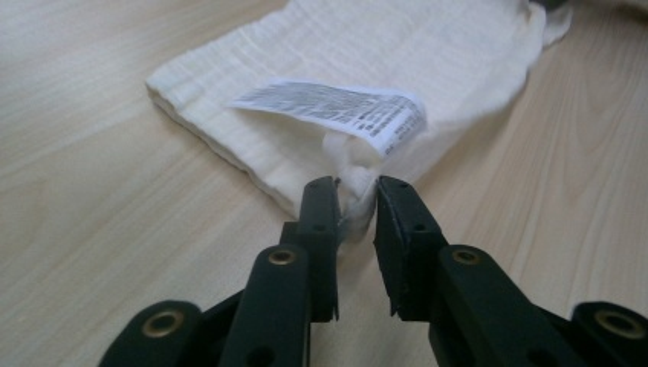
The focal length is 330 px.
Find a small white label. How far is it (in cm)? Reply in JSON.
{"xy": [379, 115], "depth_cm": 13.4}
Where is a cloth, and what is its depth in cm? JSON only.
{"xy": [448, 49], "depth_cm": 21.5}
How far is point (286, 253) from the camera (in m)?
0.07
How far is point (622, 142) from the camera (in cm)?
19.1
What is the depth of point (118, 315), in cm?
10.8
